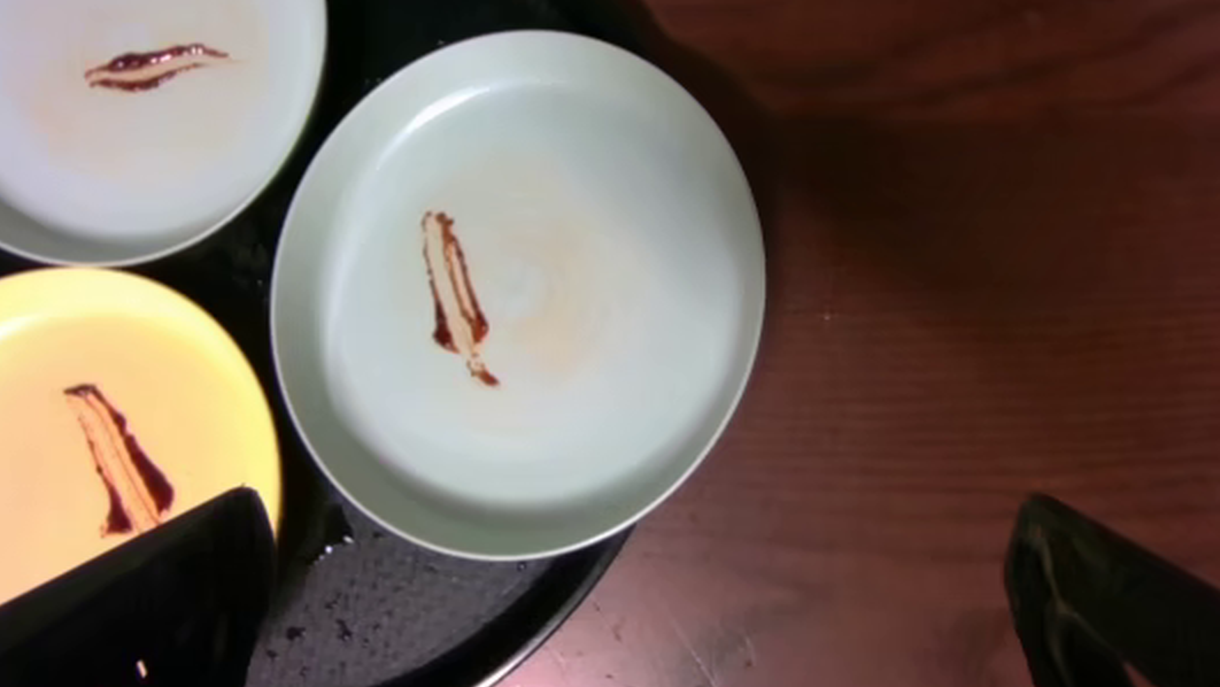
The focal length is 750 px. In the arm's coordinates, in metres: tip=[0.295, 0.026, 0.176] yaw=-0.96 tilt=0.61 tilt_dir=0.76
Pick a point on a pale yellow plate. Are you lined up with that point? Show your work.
Pale yellow plate: pixel (56, 350)
Spot straight below the gripper: (679, 474)
Offset right in the image ≈ -0.247 m
Offset up in the image ≈ 0.043 m
Image right, in the arm's axes = (cos(yaw), sin(yaw)) = (cos(-0.96), sin(-0.96)) = (0.574, -0.819)
Image up, in the arm's axes = (-sin(yaw), cos(yaw)) = (0.819, 0.574)
Move = offset right × image right + offset up × image up = -0.247 × (0.574, -0.819) + 0.043 × (0.819, 0.574) = (-0.107, 0.227) m
New position = tip + move = (0.295, 0.026) + (-0.107, 0.227) = (0.188, 0.253) m
Distance to move = √((-0.107)² + 0.227²) = 0.251 m
Lined up (within 0.02 m)? 0.251 ≥ 0.02, so no
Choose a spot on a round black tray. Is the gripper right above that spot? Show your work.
Round black tray: pixel (403, 623)
Spot straight below the gripper: (679, 474)
Offset right in the image ≈ -0.104 m
Offset up in the image ≈ -0.058 m
Image right, in the arm's axes = (cos(yaw), sin(yaw)) = (cos(-0.96), sin(-0.96)) = (0.574, -0.819)
Image up, in the arm's axes = (-sin(yaw), cos(yaw)) = (0.819, 0.574)
Move = offset right × image right + offset up × image up = -0.104 × (0.574, -0.819) + (-0.058) × (0.819, 0.574) = (-0.107, 0.052) m
New position = tip + move = (0.295, 0.026) + (-0.107, 0.052) = (0.188, 0.078) m
Distance to move = √((-0.107)² + 0.052²) = 0.119 m
Lined up (within 0.02 m)? 0.119 ≥ 0.02, so no
